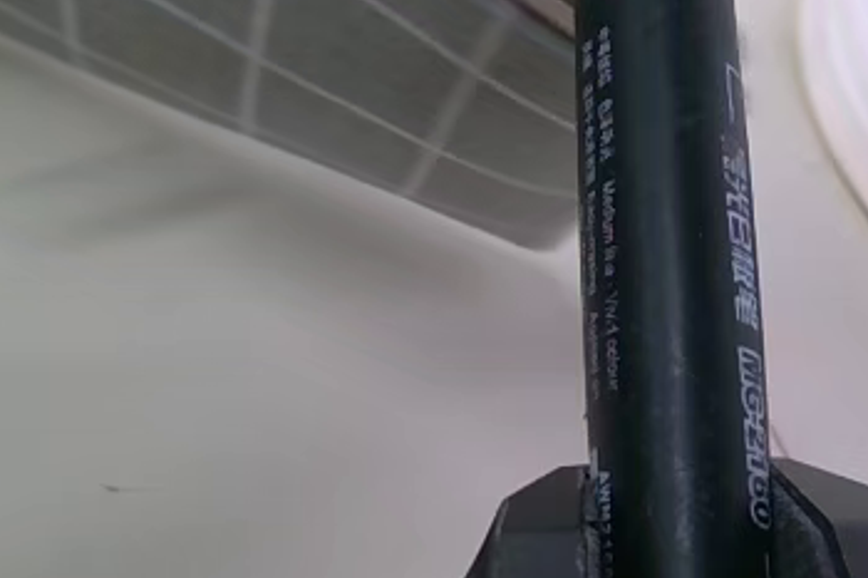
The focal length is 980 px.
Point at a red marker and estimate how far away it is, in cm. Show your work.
Position in the image: (675, 355)
Opposite edges: (586, 376), (761, 366)
Span in pixels = sqrt((761 - 586)**2 + (376 - 366)**2) = 175 px
Physical span ~ 1.7 cm
Depth = focal length * physical span / span in pixels = 980 * 1.7 / 175 = 9.5 cm
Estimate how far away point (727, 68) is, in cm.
10.4
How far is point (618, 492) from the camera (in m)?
0.089
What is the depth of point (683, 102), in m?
0.100
